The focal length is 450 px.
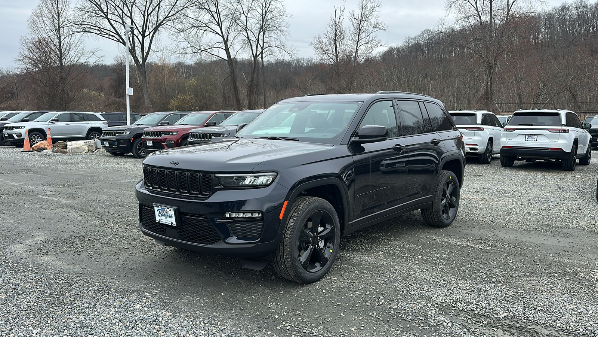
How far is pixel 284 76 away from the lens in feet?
208

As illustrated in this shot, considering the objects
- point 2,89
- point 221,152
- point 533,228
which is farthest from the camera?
point 2,89

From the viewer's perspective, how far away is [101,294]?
3.80 metres

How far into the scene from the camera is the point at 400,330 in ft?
10.6

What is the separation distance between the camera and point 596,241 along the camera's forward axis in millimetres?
5543

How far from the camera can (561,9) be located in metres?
63.9

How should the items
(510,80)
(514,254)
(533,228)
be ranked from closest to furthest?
(514,254) → (533,228) → (510,80)

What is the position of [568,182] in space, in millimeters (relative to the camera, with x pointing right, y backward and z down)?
(6245, -10422, 325)

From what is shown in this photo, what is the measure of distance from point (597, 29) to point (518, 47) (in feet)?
136

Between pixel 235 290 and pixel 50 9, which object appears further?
pixel 50 9

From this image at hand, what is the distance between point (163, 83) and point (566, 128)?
43.5m

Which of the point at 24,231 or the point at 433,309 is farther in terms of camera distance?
the point at 24,231

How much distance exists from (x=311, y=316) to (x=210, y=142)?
2.34 metres

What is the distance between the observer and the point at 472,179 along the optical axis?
10930mm

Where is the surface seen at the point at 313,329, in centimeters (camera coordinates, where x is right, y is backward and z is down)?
(10, -322, 115)

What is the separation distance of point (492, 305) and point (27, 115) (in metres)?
24.8

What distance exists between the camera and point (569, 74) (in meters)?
36.2

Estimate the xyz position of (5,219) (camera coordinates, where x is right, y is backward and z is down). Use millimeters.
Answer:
(-4215, -6461, 733)

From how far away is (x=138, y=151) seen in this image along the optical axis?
15.9 meters

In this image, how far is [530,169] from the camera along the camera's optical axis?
13.0m

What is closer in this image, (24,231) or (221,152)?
(221,152)

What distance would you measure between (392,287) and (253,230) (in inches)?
54.0

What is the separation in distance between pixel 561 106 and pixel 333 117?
128 feet
